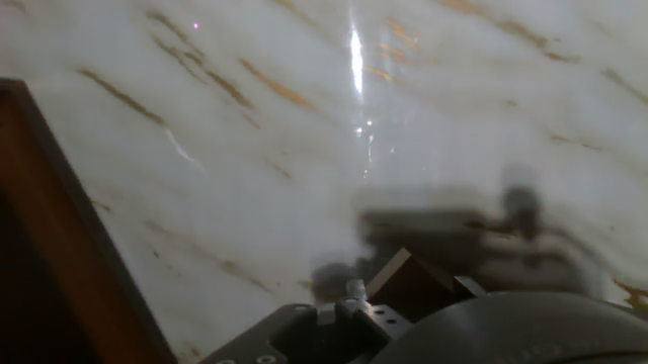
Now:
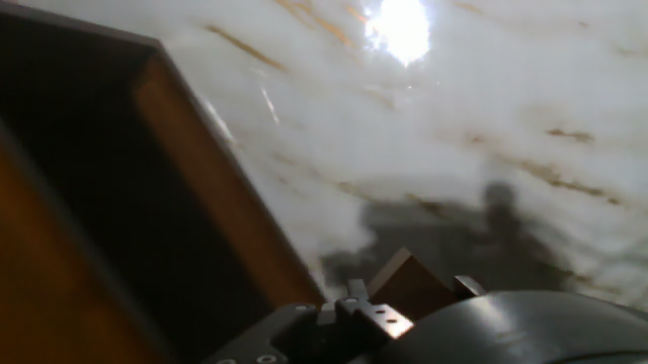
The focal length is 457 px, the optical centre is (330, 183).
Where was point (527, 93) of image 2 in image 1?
[444, 180]
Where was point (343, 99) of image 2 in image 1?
[234, 167]
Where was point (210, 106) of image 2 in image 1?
[76, 160]
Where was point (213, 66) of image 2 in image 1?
[83, 114]
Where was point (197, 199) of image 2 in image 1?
[48, 271]
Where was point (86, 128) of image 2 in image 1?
out of view
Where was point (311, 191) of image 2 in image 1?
[189, 271]
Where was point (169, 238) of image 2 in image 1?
[14, 313]
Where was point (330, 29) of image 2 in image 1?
[223, 85]
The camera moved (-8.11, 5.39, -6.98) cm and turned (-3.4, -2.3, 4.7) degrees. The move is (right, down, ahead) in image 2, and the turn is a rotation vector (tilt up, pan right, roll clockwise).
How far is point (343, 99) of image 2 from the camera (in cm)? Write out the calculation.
Match in image 1: (234, 167)
Lens distortion: small
Corrected for the turn = (234, 167) rotated by (3.4, 2.3, -4.7) degrees = (251, 147)
Disparity in x = 251 - 343 = -92 px
Pixels from centre = 251 - 330 = -79 px
Depth = (focal length * move right - pixels from centre * move ahead) / disparity = (457 * (-8.11) - (-79) * (-6.98)) / (-92) = (-3706.27 - 551.42) / (-92) = -4257.69 / (-92) = 46.3 cm
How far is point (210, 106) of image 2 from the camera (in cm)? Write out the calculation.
Match in image 1: (76, 160)
Lens distortion: small
Corrected for the turn = (76, 160) rotated by (3.4, 2.3, -4.7) degrees = (97, 153)
Disparity in x = 97 - 210 = -113 px
Pixels from centre = 97 - 330 = -233 px
Depth = (focal length * move right - pixels from centre * move ahead) / disparity = (457 * (-8.11) - (-233) * (-6.98)) / (-113) = (-3706.27 - 1626.34) / (-113) = -5332.61 / (-113) = 47.2 cm
